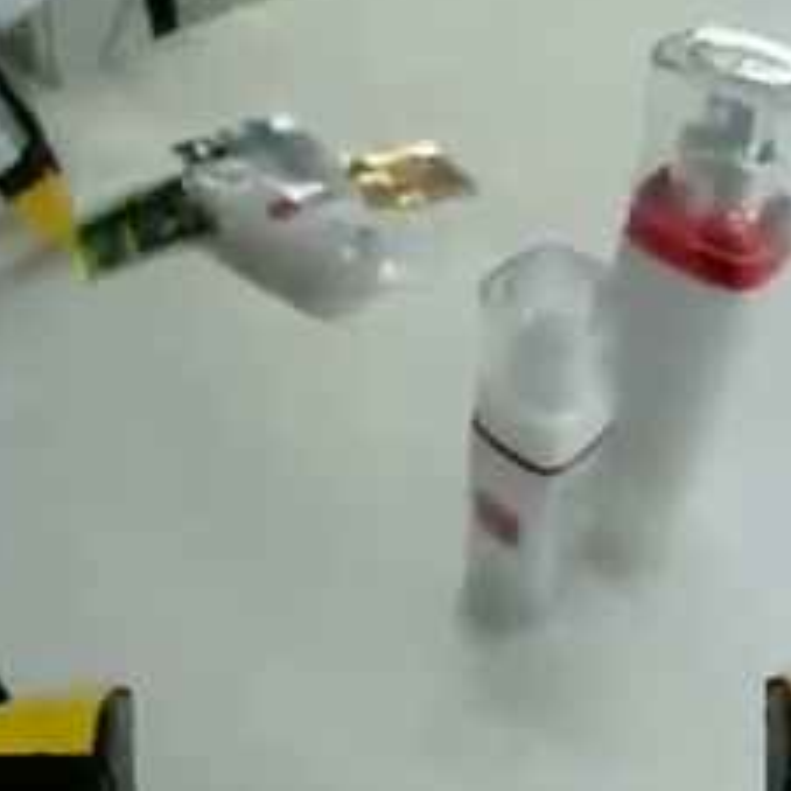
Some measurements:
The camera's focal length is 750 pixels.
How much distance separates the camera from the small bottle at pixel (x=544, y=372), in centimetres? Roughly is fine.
16

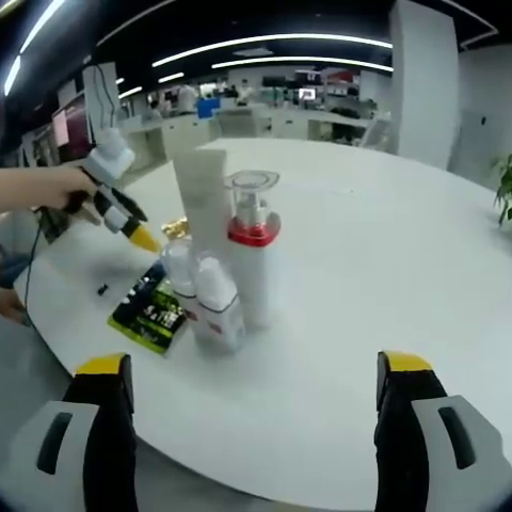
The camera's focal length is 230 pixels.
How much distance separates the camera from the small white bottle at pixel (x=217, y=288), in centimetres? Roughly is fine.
17

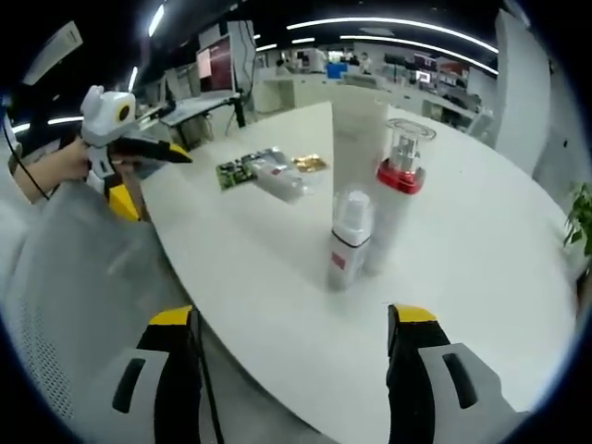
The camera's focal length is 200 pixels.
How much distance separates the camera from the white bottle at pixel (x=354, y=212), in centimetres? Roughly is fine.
14

